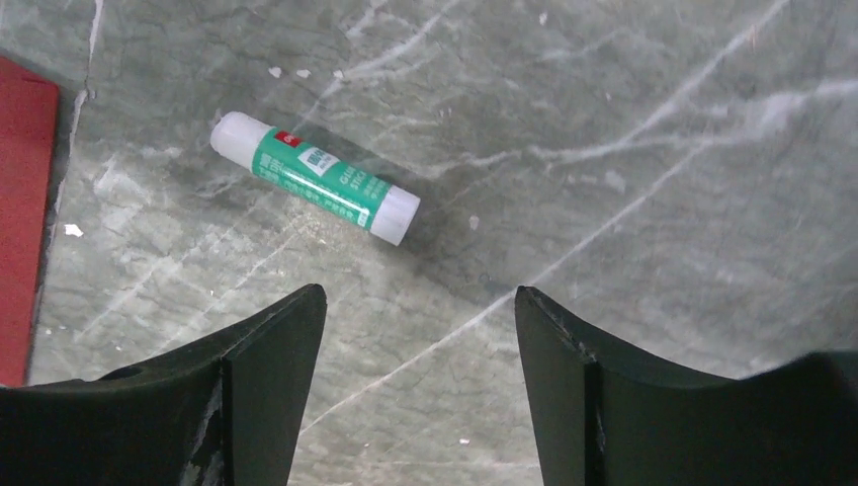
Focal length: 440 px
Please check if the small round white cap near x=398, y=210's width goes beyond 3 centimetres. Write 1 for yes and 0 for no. 0
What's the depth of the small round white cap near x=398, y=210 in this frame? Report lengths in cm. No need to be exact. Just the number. 16
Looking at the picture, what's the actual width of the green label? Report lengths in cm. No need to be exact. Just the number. 2
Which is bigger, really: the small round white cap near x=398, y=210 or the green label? green label
